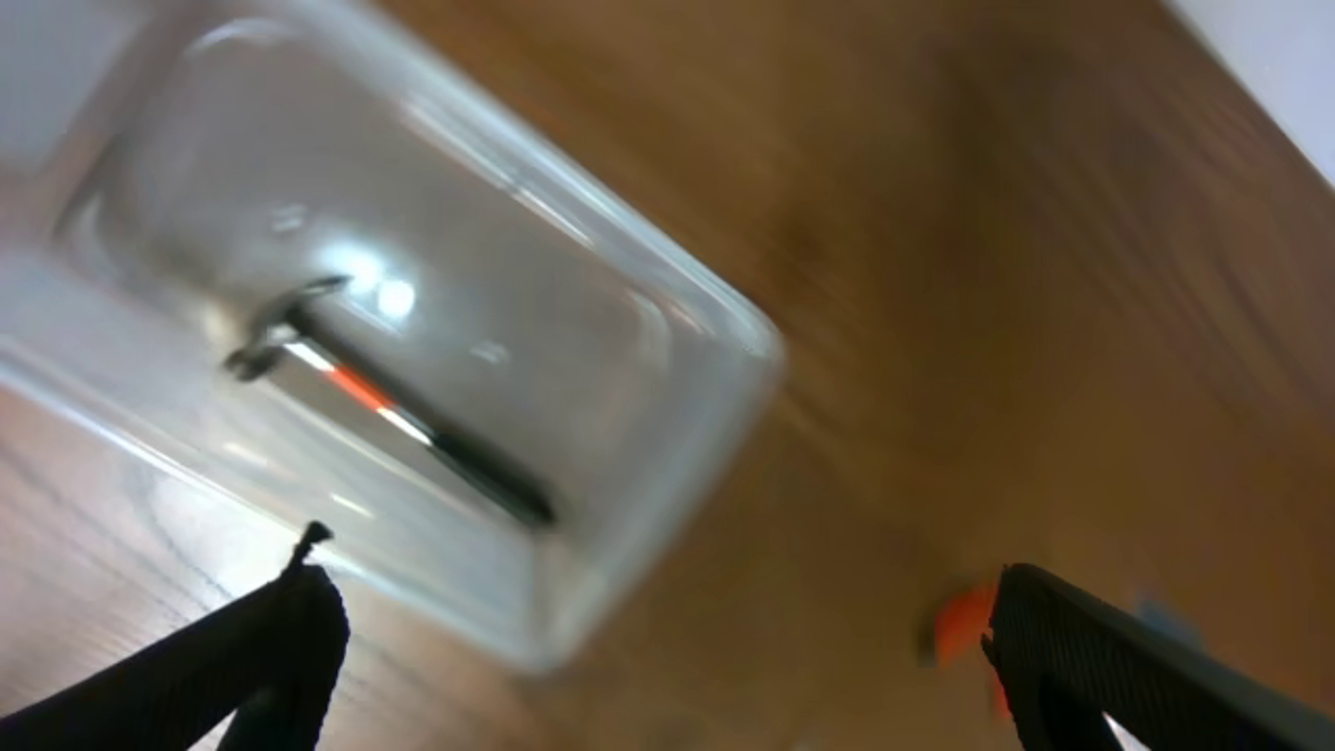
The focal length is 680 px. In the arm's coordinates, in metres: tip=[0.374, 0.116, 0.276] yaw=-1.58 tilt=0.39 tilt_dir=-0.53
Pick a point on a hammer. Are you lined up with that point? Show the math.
Hammer: pixel (284, 332)
Going straight down, the gripper lands at: (559, 385)
Error right in the picture ≈ -0.140 m
Error up in the picture ≈ 0.030 m
Picture right, in the arm's axes = (cos(yaw), sin(yaw)) = (cos(-1.58), sin(-1.58)) = (-0.009, -1.000)
Picture up, in the arm's axes = (-sin(yaw), cos(yaw)) = (1.000, -0.009)
Move = error right × picture right + error up × picture up = -0.140 × (-0.009, -1.000) + 0.030 × (1.000, -0.009) = (0.031, 0.140) m
Target = tip + move = (0.374, 0.116) + (0.031, 0.140) = (0.405, 0.256) m
Distance to move = √(0.031² + 0.140²) = 0.143 m
Lined up (within 0.02 m)? 0.143 ≥ 0.02, so no
